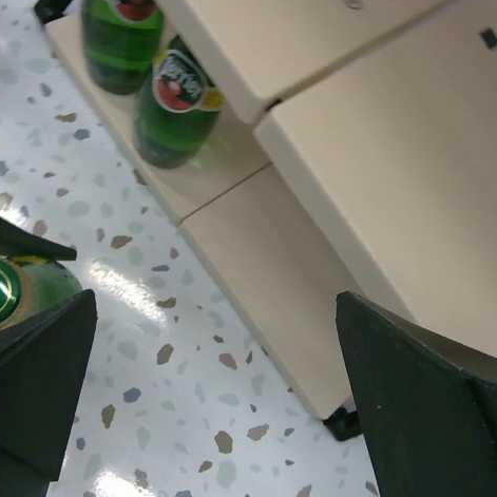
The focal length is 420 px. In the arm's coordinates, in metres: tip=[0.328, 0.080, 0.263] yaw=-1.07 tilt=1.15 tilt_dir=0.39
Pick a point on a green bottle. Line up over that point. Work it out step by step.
Green bottle: at (121, 21)
Where the gripper would land: (146, 337)
Gap right in the picture ≈ -0.042 m
Gap up in the picture ≈ 0.223 m
Picture right, in the arm's axes = (cos(yaw), sin(yaw)) = (cos(-1.07), sin(-1.07)) = (0.480, -0.877)
Picture up, in the arm's axes = (-sin(yaw), cos(yaw)) = (0.877, 0.480)
Move = gap right * picture right + gap up * picture up = -0.042 * (0.480, -0.877) + 0.223 * (0.877, 0.480) = (0.175, 0.144) m
New position = tip + move = (0.328, 0.080) + (0.175, 0.144) = (0.503, 0.224) m
Length of the move = sqrt(0.175^2 + 0.144^2) = 0.227 m
Already lined up (within 0.02 m)? 0.227 >= 0.02, so no
